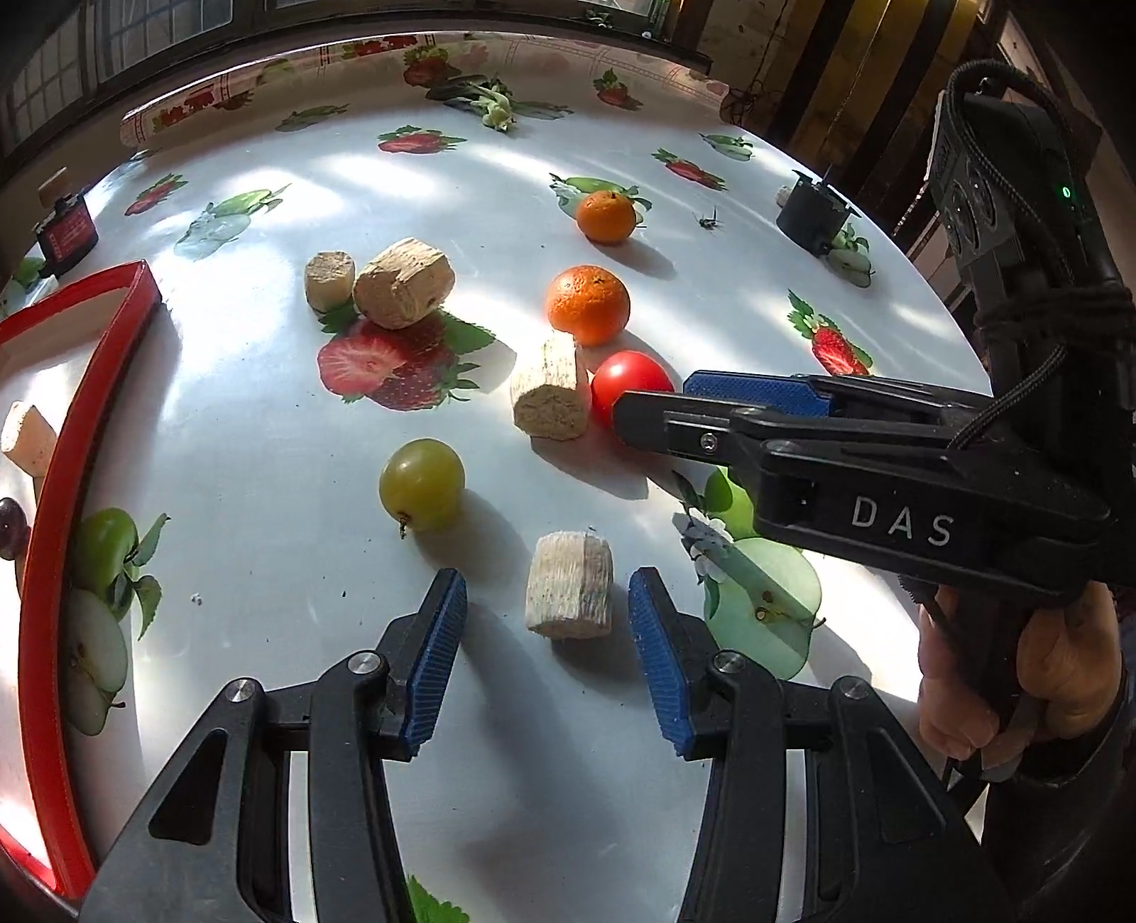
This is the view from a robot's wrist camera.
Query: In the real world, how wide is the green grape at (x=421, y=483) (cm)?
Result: 2.6 cm
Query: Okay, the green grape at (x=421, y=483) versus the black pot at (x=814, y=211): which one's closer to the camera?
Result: the green grape
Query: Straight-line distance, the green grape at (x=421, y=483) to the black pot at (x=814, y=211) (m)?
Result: 0.397 m
